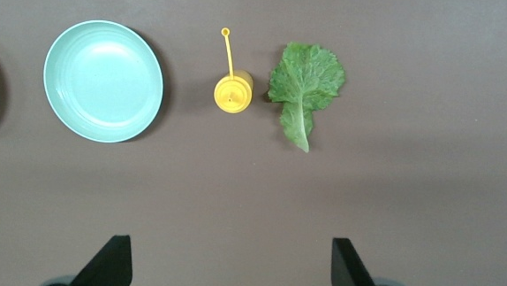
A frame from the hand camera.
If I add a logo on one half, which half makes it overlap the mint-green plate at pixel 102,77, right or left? left
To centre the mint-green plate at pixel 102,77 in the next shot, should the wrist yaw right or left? left
